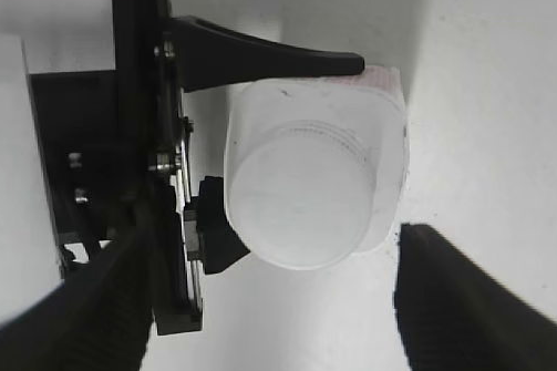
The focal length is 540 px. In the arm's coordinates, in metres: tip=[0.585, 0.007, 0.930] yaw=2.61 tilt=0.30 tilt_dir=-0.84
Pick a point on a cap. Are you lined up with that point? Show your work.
Cap: pixel (300, 189)
Where the gripper would land: (299, 218)
Offset right in the image ≈ 0.000 m
Offset up in the image ≈ 0.008 m
Image right, in the arm's axes = (cos(yaw), sin(yaw)) = (cos(2.61), sin(2.61)) = (-0.862, 0.507)
Image up, in the arm's axes = (-sin(yaw), cos(yaw)) = (-0.507, -0.862)
Move = offset right × image right + offset up × image up = 0.000 × (-0.862, 0.507) + 0.008 × (-0.507, -0.862) = (-0.004, -0.007) m
Goal = tip + move = (0.585, 0.007) + (-0.004, -0.007) = (0.581, 0.000) m
Length of the move = √((-0.004)² + (-0.007)²) = 0.008 m
Lined up (within 0.02 m)? 0.008 < 0.02, so yes
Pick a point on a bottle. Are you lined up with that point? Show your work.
Bottle: pixel (388, 144)
Where the gripper would land: (299, 218)
Offset right in the image ≈ 0.020 m
Offset up in the image ≈ 0.013 m
Image right, in the arm's axes = (cos(yaw), sin(yaw)) = (cos(2.61), sin(2.61)) = (-0.862, 0.507)
Image up, in the arm's axes = (-sin(yaw), cos(yaw)) = (-0.507, -0.862)
Move = offset right × image right + offset up × image up = 0.020 × (-0.862, 0.507) + 0.013 × (-0.507, -0.862) = (-0.024, -0.001) m
Goal = tip + move = (0.585, 0.007) + (-0.024, -0.001) = (0.561, 0.006) m
Length of the move = √((-0.024)² + (-0.001)²) = 0.024 m
Lined up (within 0.02 m)? 0.024 ≥ 0.02, so no
